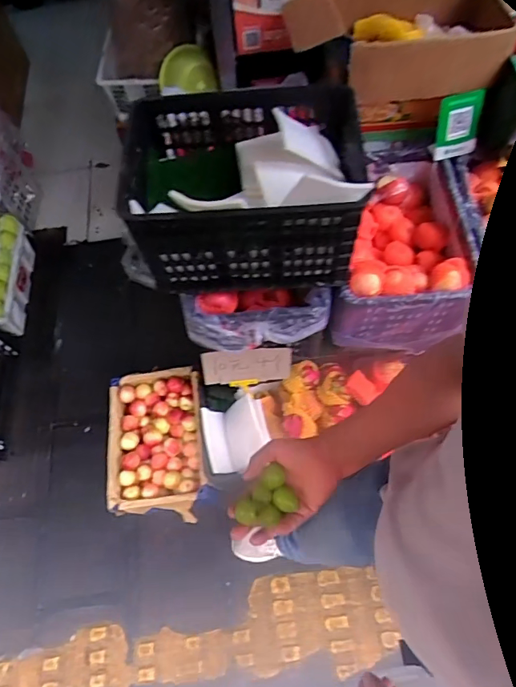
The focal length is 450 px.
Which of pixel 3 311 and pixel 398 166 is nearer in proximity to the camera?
pixel 398 166

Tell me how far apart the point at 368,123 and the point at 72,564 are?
1631mm

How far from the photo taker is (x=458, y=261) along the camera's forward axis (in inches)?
43.64

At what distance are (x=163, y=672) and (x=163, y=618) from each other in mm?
138

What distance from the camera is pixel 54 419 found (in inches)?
66.50

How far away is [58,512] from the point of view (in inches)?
59.67

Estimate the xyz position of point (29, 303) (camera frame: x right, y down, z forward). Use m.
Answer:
(-0.935, -0.162, 1.845)

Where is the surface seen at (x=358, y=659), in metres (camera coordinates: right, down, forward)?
(0.291, 0.914, 1.304)

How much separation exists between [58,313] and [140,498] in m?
0.951

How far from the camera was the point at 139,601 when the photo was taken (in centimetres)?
141.9

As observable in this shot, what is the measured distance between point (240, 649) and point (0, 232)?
169.6cm

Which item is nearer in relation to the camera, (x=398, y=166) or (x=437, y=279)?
(x=437, y=279)

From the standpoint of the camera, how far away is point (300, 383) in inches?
54.75

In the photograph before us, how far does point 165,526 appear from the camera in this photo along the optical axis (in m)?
1.481

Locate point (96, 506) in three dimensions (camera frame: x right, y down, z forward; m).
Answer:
(-0.550, 0.555, 1.536)

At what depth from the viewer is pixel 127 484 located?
135.3 centimetres

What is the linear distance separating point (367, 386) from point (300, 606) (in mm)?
712

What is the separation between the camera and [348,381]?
1.338 m

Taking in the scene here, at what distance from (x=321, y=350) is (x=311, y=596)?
2.517 ft

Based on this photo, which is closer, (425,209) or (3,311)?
(425,209)

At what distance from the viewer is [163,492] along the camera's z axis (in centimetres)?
134.9

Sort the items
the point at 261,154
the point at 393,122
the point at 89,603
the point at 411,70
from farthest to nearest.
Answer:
the point at 89,603 → the point at 393,122 → the point at 411,70 → the point at 261,154

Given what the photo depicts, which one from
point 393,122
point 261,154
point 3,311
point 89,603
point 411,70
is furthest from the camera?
point 3,311
